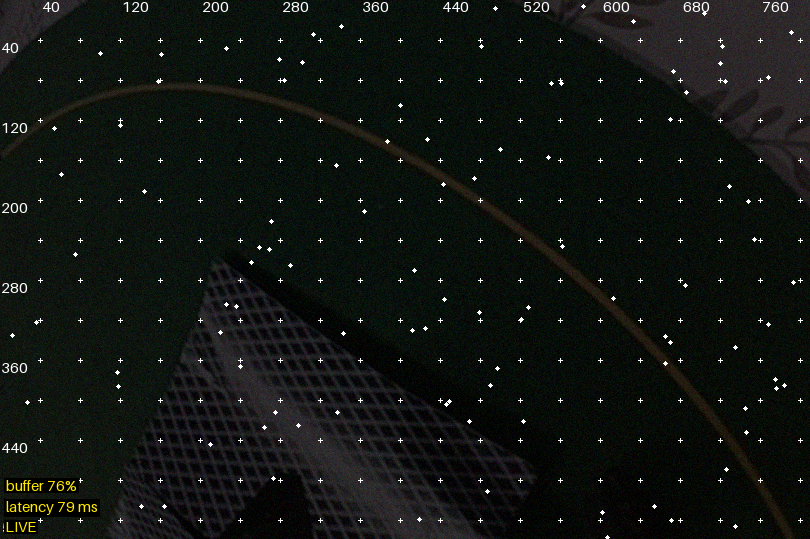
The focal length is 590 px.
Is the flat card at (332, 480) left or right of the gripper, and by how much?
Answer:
Left 2.3 centimetres.
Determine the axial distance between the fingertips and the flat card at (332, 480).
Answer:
1.5 centimetres.
